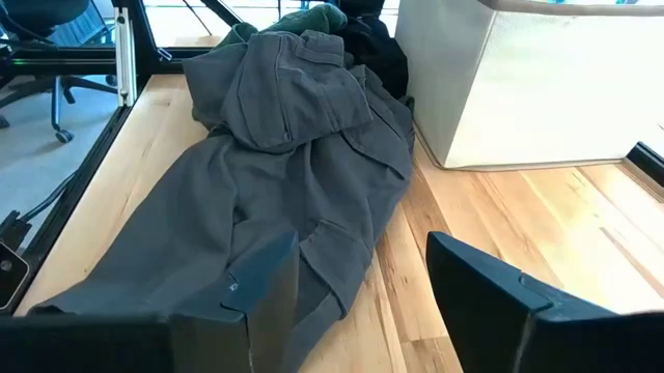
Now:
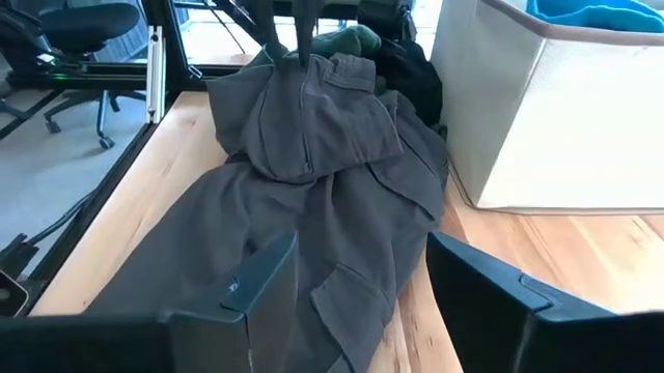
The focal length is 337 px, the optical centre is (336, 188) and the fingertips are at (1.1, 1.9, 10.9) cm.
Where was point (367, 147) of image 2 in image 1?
[341, 116]
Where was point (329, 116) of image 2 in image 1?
[304, 89]
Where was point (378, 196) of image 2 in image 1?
[352, 160]
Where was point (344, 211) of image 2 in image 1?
[323, 175]
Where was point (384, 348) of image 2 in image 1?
[366, 288]
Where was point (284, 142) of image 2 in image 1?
[264, 114]
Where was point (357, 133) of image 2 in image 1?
[331, 103]
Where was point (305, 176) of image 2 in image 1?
[285, 145]
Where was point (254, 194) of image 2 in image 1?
[238, 164]
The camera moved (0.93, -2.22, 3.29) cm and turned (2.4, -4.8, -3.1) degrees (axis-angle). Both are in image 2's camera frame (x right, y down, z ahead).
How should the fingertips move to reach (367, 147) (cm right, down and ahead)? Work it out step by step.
Same point in image 1: (341, 116)
Lens distortion: small
Corrected for the turn = (341, 116) rotated by (-2.4, 4.8, 3.1) degrees = (373, 131)
Shift in y = 131 - 147 = -16 px
Pixels from centre = 131 - 188 = -57 px
Depth = (focal length · move down - pixels from centre · move ahead) / shift = (337 · (-2.22) - (-57) · 3.29) / (-16) = (-748.14 - (-187.53)) / (-16) = -560.61 / (-16) = 35.0 cm
Right of the camera = (x - centre x) · depth / focal length = (367 - 336) · 35.0 / 337 = 3.2 cm
Down from the camera = (y - centre y) · depth / focal length = (147 - 188) · 35.0 / 337 = -4.3 cm
From the fingertips = (right, down, depth) - fingertips = (3.2, -4.3, 35.0) - (1.1, 1.9, 10.9) = (2.1, -6.2, 24.1) cm
Between the fingers? no
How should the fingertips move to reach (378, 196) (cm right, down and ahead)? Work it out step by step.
Same point in image 1: (352, 160)
Lens distortion: small
Corrected for the turn = (352, 160) rotated by (-2.4, 4.8, 3.1) degrees = (382, 176)
Shift in y = 176 - 196 = -20 px
Pixels from centre = 176 - 188 = -12 px
Depth = (focal length · move down - pixels from centre · move ahead) / shift = (337 · (-2.22) - (-12) · 3.29) / (-20) = (-748.14 - (-39.48)) / (-20) = -708.66 / (-20) = 35.4 cm
Right of the camera = (x - centre x) · depth / focal length = (378 - 336) · 35.4 / 337 = 4.4 cm
Down from the camera = (y - centre y) · depth / focal length = (196 - 188) · 35.4 / 337 = 0.8 cm
From the fingertips = (right, down, depth) - fingertips = (4.4, 0.8, 35.4) - (1.1, 1.9, 10.9) = (3.3, -1.1, 24.5) cm
Between the fingers? no
